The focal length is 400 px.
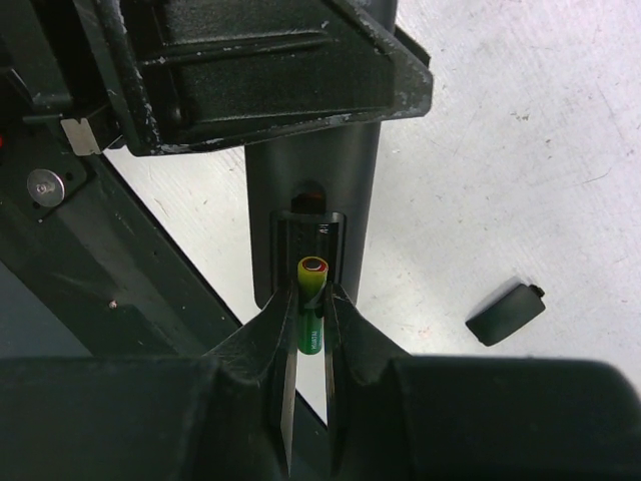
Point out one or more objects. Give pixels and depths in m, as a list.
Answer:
- small black battery cover [506, 314]: 0.303 m
- remote [312, 190]: 0.138 m

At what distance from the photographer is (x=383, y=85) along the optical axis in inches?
4.43

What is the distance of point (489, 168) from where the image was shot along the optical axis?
0.915 feet

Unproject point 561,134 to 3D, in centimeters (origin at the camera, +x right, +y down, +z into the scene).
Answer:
(16.7, -7.2, 26.8)

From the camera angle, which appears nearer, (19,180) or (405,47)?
(405,47)

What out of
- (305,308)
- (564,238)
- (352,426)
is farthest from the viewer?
(564,238)

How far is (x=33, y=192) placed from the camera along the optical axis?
30.4 cm

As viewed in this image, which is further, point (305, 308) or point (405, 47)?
point (305, 308)

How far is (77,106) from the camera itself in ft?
0.310

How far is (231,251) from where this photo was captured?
1.032 feet

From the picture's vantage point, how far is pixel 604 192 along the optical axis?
0.278 m

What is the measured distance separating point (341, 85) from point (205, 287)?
0.828 ft

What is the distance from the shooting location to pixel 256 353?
0.079 metres

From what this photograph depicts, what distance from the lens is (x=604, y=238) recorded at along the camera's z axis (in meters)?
0.288

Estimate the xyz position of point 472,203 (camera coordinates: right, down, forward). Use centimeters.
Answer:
(11.2, -2.6, 28.8)

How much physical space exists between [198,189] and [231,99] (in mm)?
201

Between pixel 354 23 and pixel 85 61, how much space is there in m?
0.069

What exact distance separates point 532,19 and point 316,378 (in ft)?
1.026
